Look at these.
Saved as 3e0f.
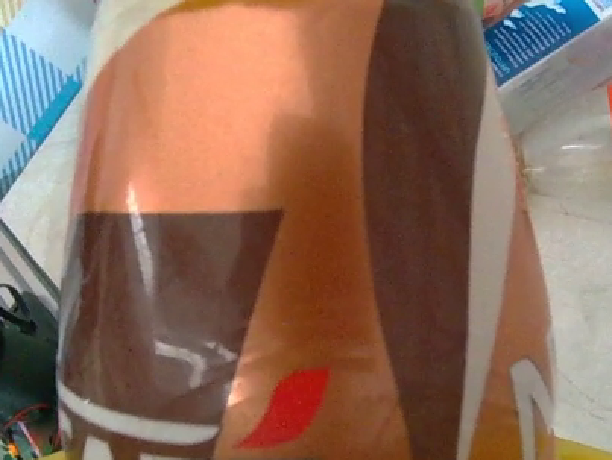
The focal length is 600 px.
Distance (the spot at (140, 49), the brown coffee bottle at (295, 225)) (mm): 25
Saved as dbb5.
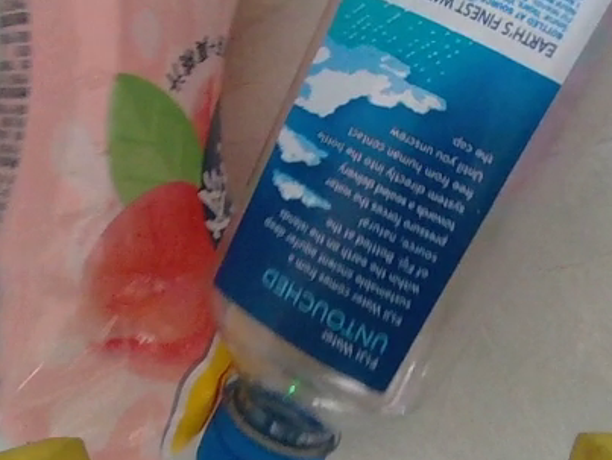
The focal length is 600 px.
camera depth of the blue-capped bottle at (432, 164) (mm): 100
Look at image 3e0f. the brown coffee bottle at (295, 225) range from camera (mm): 58
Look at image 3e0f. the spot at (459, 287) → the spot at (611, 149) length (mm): 262
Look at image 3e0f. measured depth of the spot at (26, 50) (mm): 672
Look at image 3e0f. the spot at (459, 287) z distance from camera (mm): 62
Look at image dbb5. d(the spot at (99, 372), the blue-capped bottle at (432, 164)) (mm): 83
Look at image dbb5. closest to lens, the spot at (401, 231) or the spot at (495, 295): spot at (401, 231)
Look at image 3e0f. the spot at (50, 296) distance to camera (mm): 546
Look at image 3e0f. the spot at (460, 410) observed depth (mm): 61
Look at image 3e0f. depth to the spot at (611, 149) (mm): 284
